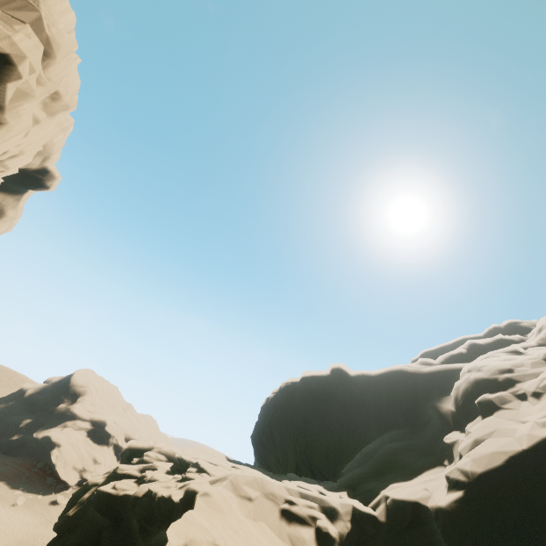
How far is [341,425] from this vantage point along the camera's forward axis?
1191 inches

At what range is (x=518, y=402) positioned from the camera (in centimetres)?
1672

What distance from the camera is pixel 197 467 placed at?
15.4 metres

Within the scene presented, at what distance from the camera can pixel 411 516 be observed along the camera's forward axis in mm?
13279

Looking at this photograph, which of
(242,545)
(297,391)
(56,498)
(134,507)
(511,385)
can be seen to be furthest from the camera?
(56,498)

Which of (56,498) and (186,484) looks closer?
(186,484)

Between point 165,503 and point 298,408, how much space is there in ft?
77.9

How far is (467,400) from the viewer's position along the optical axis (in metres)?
20.0

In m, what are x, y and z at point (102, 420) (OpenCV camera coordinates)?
(-40.57, 35.26, 66.59)

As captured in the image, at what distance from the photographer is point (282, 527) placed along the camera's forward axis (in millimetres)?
11509

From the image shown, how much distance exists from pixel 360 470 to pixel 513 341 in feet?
82.2

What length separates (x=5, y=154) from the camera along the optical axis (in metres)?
24.9

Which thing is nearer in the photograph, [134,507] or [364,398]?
[134,507]

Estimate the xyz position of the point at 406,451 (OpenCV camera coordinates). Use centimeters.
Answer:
(962, 1281, 1992)

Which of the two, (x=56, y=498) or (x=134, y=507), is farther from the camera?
(x=56, y=498)

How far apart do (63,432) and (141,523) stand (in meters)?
65.0

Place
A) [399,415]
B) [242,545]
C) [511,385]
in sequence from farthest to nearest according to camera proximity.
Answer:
[399,415], [511,385], [242,545]

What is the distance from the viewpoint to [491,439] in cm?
1412

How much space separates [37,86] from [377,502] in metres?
35.5

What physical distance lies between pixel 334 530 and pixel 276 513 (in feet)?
11.0

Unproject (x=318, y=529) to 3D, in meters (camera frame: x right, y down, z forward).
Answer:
(2.03, 11.46, 12.37)

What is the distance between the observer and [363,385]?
101 ft

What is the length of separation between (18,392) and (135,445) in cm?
7921
